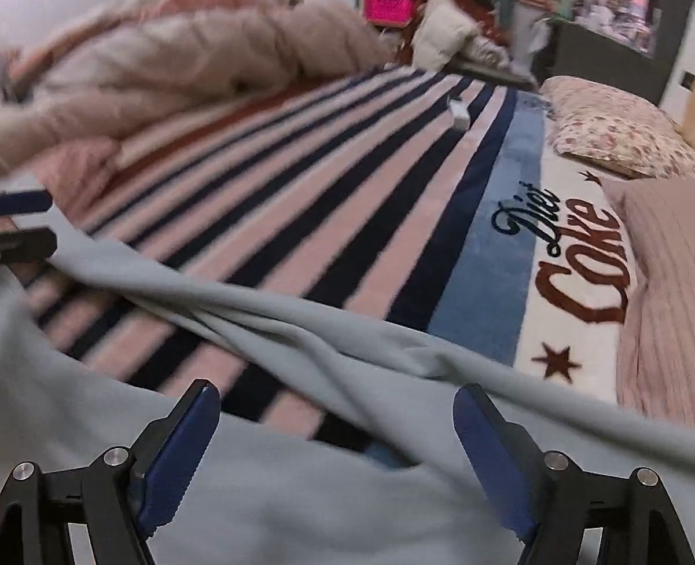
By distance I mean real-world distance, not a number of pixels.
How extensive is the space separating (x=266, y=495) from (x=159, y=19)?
31.71 inches

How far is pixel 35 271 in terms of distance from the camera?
0.271 metres

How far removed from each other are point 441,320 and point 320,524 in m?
0.163

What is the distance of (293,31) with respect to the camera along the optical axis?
23.18 inches

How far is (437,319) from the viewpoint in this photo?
25.3 centimetres

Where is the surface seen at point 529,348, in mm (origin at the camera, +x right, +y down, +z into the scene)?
(132, 47, 230)

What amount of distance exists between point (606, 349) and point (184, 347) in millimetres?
316

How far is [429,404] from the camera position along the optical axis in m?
0.179

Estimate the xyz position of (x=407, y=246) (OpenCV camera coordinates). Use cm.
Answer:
(5.4, -3.2, 31.3)

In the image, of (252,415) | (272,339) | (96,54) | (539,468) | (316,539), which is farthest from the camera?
(96,54)

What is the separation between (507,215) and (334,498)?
0.324 m

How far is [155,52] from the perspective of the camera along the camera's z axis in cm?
47.9

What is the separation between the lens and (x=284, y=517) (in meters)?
0.142

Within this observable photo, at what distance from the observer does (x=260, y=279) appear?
0.907 ft

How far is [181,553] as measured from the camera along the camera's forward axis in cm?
12.0

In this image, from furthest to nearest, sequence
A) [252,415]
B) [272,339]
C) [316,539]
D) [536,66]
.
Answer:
1. [536,66]
2. [272,339]
3. [252,415]
4. [316,539]

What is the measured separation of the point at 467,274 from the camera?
0.288 m

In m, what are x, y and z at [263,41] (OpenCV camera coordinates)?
(-0.159, -0.472, 0.566)

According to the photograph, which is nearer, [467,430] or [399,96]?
[467,430]

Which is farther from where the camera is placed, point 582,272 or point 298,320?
point 582,272

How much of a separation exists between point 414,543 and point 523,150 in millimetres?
555

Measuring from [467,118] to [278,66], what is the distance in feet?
1.308

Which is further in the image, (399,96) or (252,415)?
(399,96)
